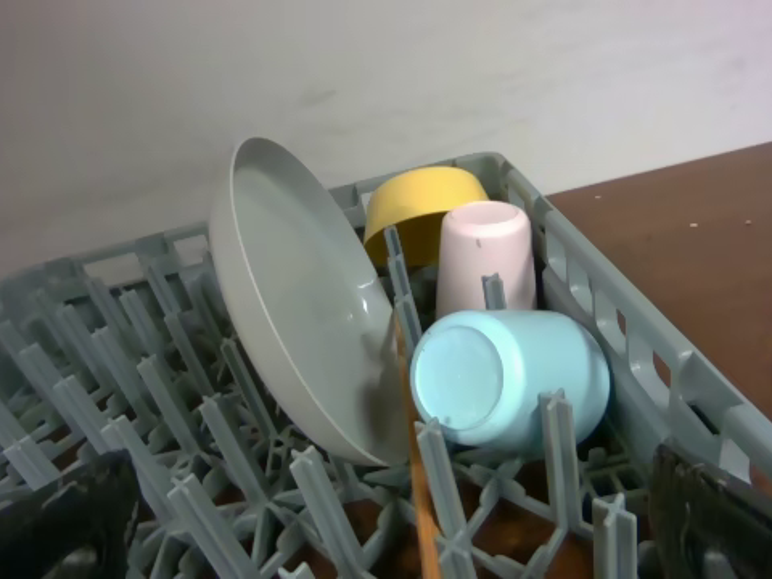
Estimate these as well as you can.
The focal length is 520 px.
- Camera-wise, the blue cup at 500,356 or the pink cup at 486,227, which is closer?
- Going with the blue cup.
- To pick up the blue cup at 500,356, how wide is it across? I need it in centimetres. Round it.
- About 6 cm.
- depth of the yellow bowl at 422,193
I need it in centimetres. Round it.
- Close to 40 cm.
